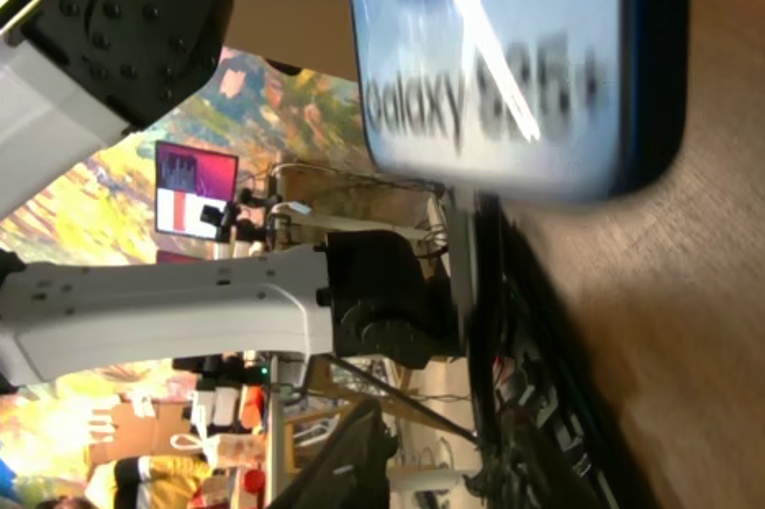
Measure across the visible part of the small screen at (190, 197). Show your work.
True span ~ 40.4 cm
Edge pixels: (184, 235), (198, 149)
Span in the image = sqrt((198 - 184)**2 + (235 - 149)**2) = 87 px
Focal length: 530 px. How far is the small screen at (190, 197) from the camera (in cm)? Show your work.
Depth = focal length * true span / span in the image = 530 * 40.4 / 87 = 246.1 cm
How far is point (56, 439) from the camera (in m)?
3.17
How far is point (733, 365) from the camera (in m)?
0.27
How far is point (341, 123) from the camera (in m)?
2.46
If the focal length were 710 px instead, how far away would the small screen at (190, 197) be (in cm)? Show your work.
Depth = focal length * true span / span in the image = 710 * 40.4 / 87 = 329.7 cm
